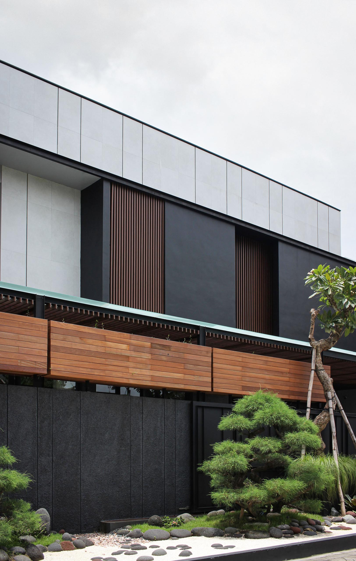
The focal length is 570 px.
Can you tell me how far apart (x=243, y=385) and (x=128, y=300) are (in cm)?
410

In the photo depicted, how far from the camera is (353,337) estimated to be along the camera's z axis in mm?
21172

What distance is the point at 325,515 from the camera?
39.0 ft

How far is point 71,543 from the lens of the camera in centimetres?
816

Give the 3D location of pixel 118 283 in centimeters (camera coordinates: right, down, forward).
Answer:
(-154, 8, 1473)

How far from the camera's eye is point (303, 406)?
14602 millimetres

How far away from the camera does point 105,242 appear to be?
14.4m

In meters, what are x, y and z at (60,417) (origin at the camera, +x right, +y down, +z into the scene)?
(-1.98, 2.31, 9.55)

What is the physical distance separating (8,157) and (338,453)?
10732 millimetres

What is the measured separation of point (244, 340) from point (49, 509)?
5.97 metres

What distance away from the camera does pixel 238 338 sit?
42.8 feet

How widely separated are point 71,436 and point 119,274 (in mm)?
5906

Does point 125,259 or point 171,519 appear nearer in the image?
point 171,519

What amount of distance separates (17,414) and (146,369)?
270cm

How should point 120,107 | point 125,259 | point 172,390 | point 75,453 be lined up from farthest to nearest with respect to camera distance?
point 120,107 > point 125,259 > point 172,390 > point 75,453

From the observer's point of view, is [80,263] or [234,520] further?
[80,263]

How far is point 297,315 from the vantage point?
19.3 metres

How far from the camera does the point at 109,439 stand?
10.2m

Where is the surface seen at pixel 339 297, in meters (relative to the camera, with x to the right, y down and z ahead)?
(4.06, 0.42, 14.24)

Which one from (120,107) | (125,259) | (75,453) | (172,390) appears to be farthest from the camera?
(120,107)

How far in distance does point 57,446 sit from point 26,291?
266cm

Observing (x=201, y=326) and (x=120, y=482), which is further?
(x=201, y=326)

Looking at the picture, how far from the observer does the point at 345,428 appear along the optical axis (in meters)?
14.5
